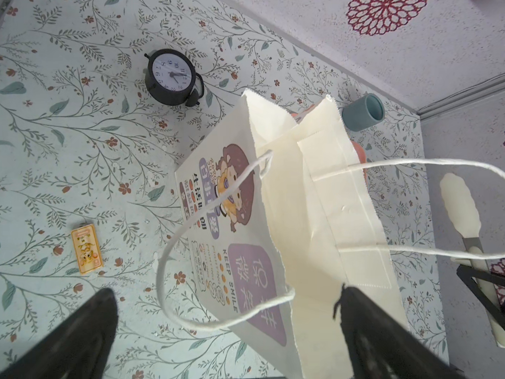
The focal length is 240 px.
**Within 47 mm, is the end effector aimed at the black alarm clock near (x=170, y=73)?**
no

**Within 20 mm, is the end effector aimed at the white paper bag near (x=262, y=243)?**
no

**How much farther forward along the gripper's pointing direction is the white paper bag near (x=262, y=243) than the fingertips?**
approximately 8.3 cm

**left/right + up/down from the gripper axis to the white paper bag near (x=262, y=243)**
2.6 cm to the right, 5.0 cm down

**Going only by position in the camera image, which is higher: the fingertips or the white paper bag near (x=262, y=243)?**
the white paper bag near (x=262, y=243)

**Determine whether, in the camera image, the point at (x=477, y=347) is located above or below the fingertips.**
below

